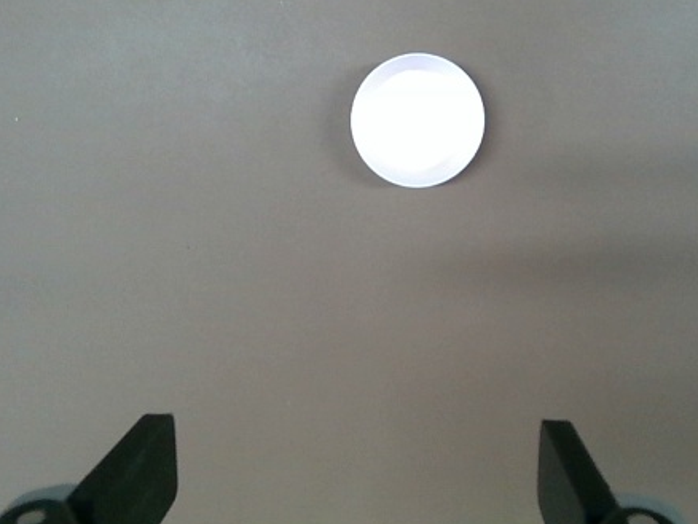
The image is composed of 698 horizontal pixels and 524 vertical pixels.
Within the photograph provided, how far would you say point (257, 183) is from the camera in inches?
23.91

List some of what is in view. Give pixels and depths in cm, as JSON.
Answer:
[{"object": "white bowl", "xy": [419, 120], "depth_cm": 57.6}]

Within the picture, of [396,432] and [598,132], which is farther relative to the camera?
[396,432]

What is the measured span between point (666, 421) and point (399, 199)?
14.18 inches

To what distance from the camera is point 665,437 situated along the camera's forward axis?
628mm

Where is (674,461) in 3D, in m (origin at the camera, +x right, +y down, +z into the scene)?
(0.341, 0.209, 0.633)

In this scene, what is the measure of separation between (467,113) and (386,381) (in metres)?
0.28

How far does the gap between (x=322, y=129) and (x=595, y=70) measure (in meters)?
0.26

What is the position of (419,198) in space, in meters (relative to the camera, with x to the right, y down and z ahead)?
(0.069, -0.062, 0.596)

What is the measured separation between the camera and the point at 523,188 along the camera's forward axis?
23.01 inches

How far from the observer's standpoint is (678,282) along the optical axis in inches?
23.23

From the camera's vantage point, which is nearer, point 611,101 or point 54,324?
point 611,101

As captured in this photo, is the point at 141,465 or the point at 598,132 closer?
the point at 141,465

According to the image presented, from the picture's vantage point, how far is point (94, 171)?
0.62 metres

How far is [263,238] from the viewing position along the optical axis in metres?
0.62

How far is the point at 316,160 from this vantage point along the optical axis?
59.7cm

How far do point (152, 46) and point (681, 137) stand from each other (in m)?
0.51

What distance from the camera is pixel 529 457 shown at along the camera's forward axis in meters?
0.65
